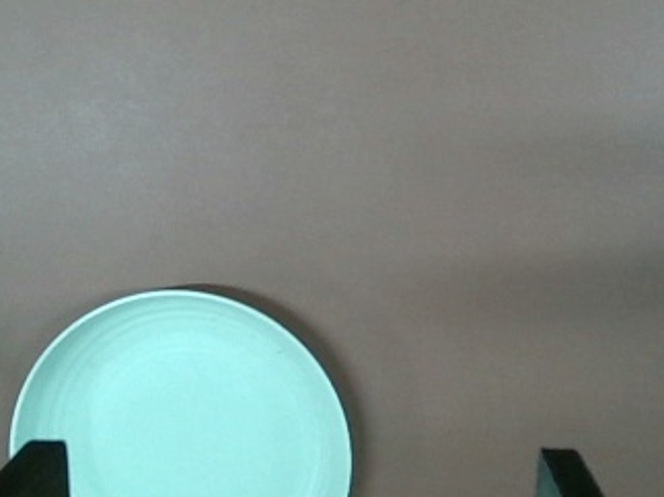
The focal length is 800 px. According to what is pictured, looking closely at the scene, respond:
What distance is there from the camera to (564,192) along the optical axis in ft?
1.513

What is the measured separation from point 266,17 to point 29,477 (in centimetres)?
36.2

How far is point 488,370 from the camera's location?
0.479 m

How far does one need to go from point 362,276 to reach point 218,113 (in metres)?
0.128

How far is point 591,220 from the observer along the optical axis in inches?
18.21

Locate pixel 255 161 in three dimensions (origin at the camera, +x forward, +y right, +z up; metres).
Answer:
(0.469, -0.045, 0.052)

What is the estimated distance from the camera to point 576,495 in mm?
132

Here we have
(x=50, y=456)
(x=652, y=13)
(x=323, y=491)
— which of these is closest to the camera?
(x=50, y=456)

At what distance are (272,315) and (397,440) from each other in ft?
0.351

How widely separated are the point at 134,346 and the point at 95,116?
0.139 metres

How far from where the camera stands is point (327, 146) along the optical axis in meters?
0.465

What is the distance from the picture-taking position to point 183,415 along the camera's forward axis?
0.490 meters

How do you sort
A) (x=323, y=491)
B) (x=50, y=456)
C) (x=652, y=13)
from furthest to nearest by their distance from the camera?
(x=323, y=491) → (x=652, y=13) → (x=50, y=456)

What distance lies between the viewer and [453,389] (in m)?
0.482

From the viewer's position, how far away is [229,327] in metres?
0.477

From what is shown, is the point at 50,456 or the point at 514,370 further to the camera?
the point at 514,370

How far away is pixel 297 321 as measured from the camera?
1.578 feet

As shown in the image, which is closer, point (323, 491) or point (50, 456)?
point (50, 456)

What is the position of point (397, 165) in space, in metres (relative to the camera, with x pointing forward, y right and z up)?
(0.465, 0.039, 0.049)

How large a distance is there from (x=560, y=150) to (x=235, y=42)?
200 millimetres

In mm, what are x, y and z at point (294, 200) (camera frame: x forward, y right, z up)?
(471, -22, 29)

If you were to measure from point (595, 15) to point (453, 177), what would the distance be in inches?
4.88
